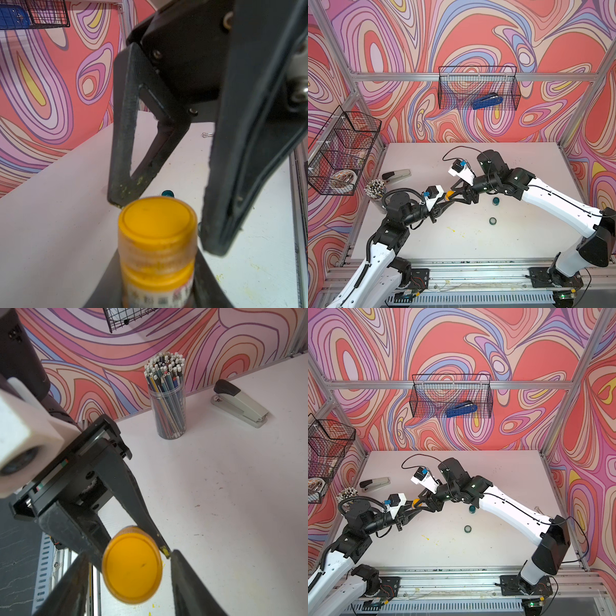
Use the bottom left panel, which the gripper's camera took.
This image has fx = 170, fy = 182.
distance from camera to the stapler at column 239, row 405 (millimetres)? A rough figure will do. Number only.
Answer:
472
Tell me how far into the scene the spot at pixel column 207, row 319 sits, measured from the camera. (Unit: millimetres) A rough figure will do. Number only.
Answer:
498
Between the spot at pixel column 92, row 348 and the spot at pixel column 218, row 583, which is at greater depth?
Answer:
spot at pixel column 92, row 348
Are the camera and the spot at pixel column 299, row 341 separated by more than 400 mm? (Y/N)
Answer:
Y
Give me the range from the camera to the spot at pixel column 227, row 431. (Unit: millimetres) A rough figure will do. Number only.
Answer:
477
Calculate the distance from the stapler at column 239, row 405 to the spot at pixel column 227, row 431. (Unit: millimetres) A rough figure will do. Number only.
Answer:
66
Taking depth into account, what's the distance between the spot at pixel column 218, row 583 and the spot at pixel column 92, row 348 (millimetres)? A rough figure will do. Number only.
Answer:
592
